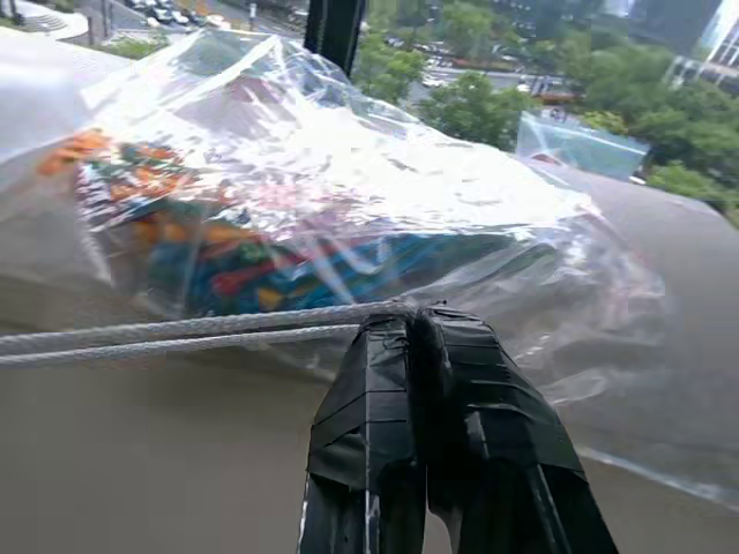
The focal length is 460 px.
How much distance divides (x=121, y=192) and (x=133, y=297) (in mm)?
39

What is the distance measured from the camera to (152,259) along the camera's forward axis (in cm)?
16.0

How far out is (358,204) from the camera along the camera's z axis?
164mm

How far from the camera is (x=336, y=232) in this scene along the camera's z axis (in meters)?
0.157

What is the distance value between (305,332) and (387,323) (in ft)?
0.066

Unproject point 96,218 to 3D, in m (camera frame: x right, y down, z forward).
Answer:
(-0.098, -0.022, 0.165)

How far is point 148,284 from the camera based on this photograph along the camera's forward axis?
161 mm

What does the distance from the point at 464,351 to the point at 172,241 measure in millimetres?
122

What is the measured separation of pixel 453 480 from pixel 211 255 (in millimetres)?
120

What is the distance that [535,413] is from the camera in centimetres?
6.4

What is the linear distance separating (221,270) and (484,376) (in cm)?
11.2

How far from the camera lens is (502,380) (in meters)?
0.069

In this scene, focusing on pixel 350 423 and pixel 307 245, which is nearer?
pixel 350 423

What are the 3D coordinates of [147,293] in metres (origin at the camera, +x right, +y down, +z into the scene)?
(-0.077, 0.006, 0.162)

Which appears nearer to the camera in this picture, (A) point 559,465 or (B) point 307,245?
(A) point 559,465

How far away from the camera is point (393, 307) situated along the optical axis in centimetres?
9.2

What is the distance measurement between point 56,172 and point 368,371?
174mm

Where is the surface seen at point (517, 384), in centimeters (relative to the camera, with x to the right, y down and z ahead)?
(2.3, 1.6, 6.9)

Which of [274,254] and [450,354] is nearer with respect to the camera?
[450,354]

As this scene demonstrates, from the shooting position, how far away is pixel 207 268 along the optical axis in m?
0.157

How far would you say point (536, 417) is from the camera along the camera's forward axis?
6.4 cm
